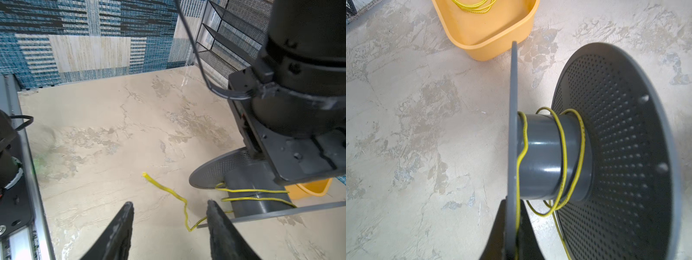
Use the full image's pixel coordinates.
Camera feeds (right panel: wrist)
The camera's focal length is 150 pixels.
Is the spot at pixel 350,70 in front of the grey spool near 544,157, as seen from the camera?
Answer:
no
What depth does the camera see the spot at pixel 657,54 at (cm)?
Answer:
26.4 cm
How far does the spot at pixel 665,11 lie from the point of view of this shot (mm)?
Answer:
267 mm
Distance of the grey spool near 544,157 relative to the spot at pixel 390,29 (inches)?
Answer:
17.2 in
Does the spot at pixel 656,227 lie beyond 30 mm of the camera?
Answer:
yes
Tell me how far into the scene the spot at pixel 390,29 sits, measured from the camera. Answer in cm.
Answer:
31.3 cm
